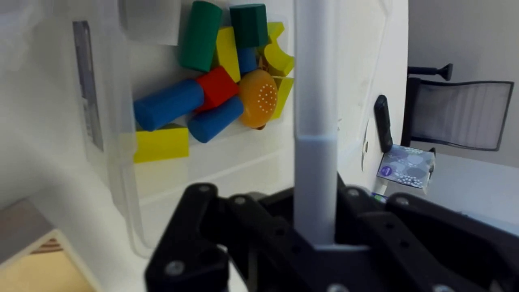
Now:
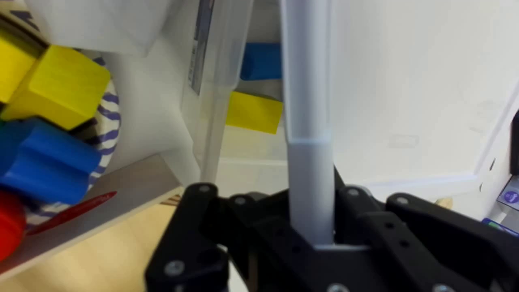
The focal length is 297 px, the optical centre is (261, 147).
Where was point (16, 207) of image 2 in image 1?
out of view
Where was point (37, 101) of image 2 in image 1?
out of view
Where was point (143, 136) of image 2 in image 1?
[1, 182]
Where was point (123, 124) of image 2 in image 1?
out of view
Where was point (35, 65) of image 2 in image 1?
out of view
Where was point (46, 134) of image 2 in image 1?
out of view
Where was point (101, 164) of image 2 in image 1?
out of view
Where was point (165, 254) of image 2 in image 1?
on the gripper
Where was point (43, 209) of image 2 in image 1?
out of view
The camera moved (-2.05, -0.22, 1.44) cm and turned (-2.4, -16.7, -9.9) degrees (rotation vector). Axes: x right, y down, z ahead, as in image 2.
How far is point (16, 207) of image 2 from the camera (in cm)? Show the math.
Same point in image 1: out of view, so can't triangulate
Estimated depth ≈ 15.3 cm
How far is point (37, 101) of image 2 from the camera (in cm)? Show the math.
Same point in image 1: out of view, so can't triangulate
Estimated depth ≈ 14.6 cm
